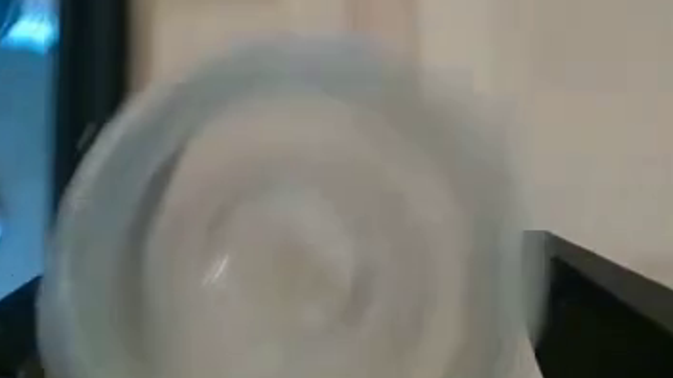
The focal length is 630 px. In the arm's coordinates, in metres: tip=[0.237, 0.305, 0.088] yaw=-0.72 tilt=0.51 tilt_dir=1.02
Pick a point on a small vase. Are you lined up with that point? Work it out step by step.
Small vase: at (280, 277)
Going straight down, the gripper lands at: (346, 259)
Offset right in the picture ≈ -0.022 m
Offset up in the picture ≈ -0.006 m
Picture right, in the arm's axes = (cos(yaw), sin(yaw)) = (cos(-0.72), sin(-0.72)) = (0.752, -0.659)
Picture up, in the arm's axes = (-sin(yaw), cos(yaw)) = (0.659, 0.752)
Move = offset right × picture right + offset up × picture up = -0.022 × (0.752, -0.659) + (-0.006) × (0.659, 0.752) = (-0.020, 0.010) m
New position = tip + move = (0.237, 0.305) + (-0.020, 0.010) = (0.217, 0.315) m
Length of the move = √((-0.020)² + 0.010²) = 0.022 m
Lined up (within 0.02 m)? 0.022 ≥ 0.02, so no
